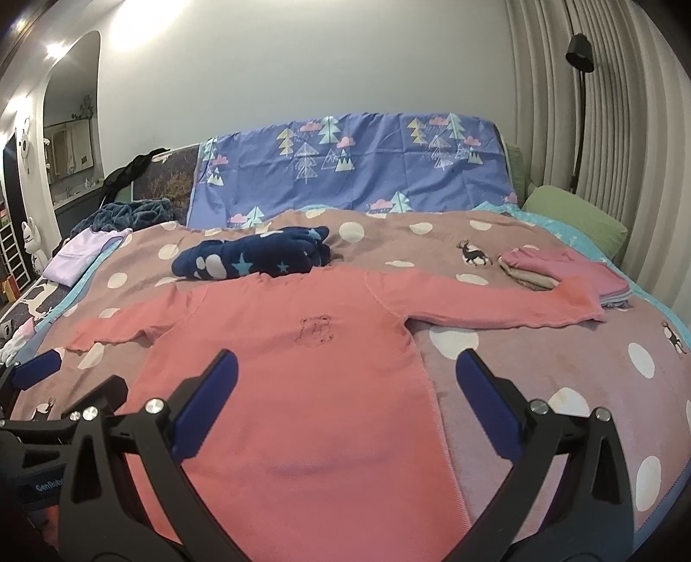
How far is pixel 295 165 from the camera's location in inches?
41.99

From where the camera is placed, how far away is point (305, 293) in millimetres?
437

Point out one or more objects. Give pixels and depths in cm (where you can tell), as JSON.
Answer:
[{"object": "bed", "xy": [583, 389]}, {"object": "small outlined bear motif", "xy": [317, 331], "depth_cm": 35.4}]

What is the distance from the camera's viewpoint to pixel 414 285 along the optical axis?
1.403ft

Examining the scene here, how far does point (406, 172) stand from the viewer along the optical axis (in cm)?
106.8

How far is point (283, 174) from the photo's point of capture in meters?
1.071

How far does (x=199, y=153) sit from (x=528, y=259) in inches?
54.40

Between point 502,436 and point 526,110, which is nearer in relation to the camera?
point 502,436

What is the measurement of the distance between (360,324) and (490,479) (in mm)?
253

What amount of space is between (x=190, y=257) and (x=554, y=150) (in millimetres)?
1593

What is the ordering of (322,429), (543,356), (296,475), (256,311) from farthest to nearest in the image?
(256,311) → (543,356) → (322,429) → (296,475)

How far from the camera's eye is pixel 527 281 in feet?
1.514

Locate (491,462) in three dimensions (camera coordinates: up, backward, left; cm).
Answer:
(-16.9, -16.8, -13.1)

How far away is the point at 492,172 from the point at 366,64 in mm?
823

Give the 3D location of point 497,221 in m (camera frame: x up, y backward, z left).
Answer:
(0.171, -0.741, -0.482)

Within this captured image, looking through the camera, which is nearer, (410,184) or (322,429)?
(322,429)

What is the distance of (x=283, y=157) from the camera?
41.97 inches

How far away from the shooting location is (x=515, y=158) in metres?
1.071
